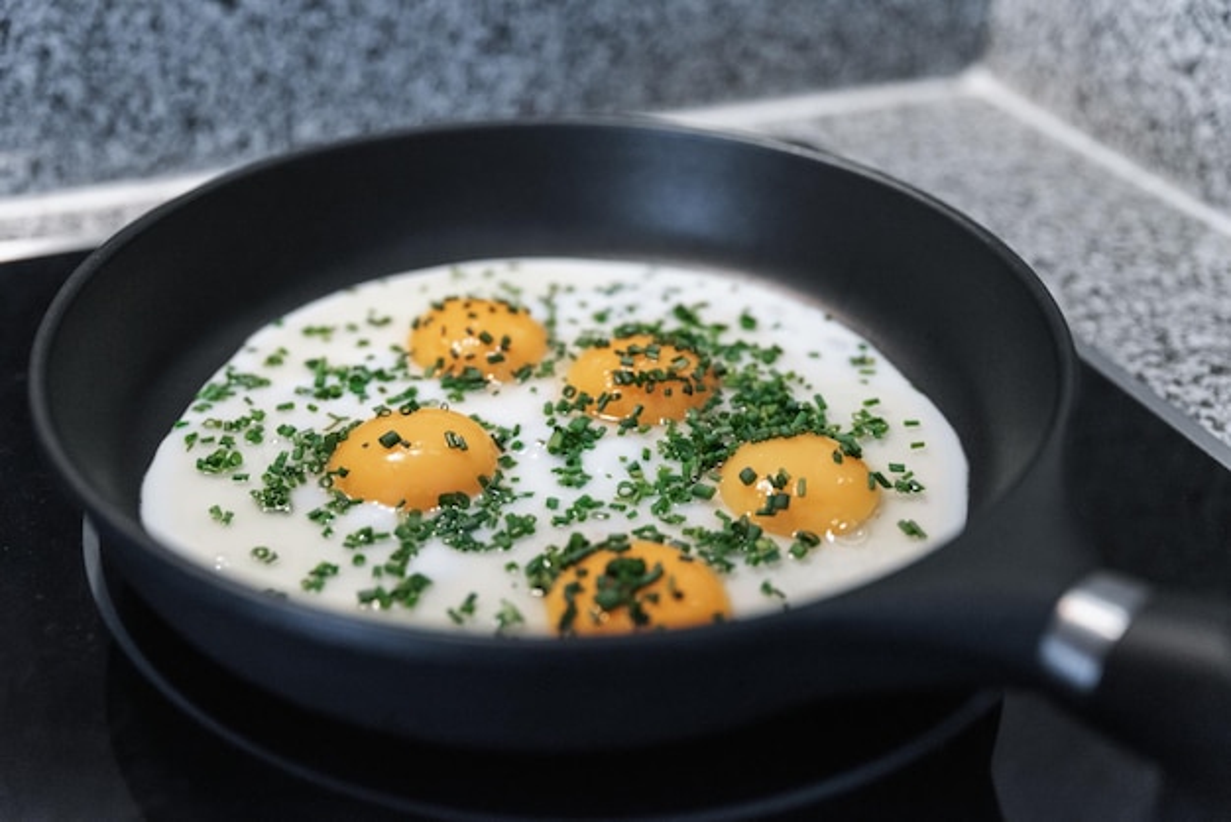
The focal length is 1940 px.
### Along the viewing direction, how far away is the spot at pixel (618,596)?
~0.422 m

### What's the range from the camera to the orange egg yolk at pixel (636,592)?
~0.425 m

### Of the spot at pixel (1208,699) and the fried egg at pixel (555,453), which one is farther from the camera?
The fried egg at pixel (555,453)

### is the spot at pixel (431,581) closer than 0.8 m to the camera
Yes

